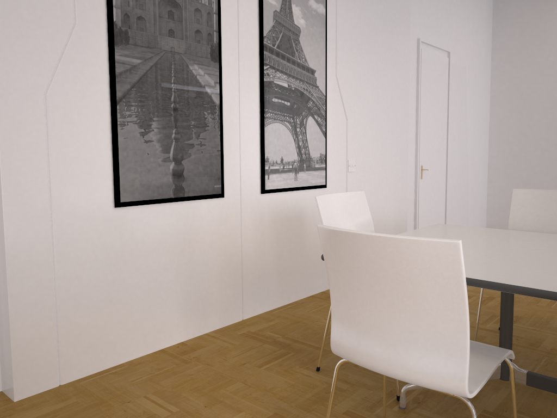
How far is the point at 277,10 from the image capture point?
3.46m

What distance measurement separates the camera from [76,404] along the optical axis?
226cm

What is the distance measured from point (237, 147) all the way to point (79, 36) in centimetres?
121

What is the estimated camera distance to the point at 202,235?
3080mm

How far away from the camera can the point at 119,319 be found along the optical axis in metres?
2.67

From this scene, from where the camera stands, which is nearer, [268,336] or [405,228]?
[268,336]

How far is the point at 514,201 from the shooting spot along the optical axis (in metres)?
3.06

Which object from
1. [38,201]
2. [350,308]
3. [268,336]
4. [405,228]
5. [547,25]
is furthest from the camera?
[547,25]

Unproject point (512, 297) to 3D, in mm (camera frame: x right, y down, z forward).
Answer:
(1044, 443, 2156)

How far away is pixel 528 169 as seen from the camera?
703 centimetres

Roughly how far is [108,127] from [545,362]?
2709 millimetres

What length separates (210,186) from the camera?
3.09m

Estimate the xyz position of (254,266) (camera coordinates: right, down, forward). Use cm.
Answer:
(-17, 48, 345)

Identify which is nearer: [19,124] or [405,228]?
[19,124]

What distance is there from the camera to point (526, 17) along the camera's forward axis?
6896 millimetres

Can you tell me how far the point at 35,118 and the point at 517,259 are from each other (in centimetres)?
224

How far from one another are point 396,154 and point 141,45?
3012 millimetres

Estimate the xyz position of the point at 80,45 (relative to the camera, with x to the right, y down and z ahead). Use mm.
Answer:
(-995, -769, 2426)

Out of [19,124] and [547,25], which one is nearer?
[19,124]

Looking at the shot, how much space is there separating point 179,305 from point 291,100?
5.54 feet

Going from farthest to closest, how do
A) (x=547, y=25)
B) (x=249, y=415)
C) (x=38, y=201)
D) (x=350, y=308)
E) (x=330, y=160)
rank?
(x=547, y=25)
(x=330, y=160)
(x=38, y=201)
(x=249, y=415)
(x=350, y=308)

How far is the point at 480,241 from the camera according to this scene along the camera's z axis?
92.9 inches

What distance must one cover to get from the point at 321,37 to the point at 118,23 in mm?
1792
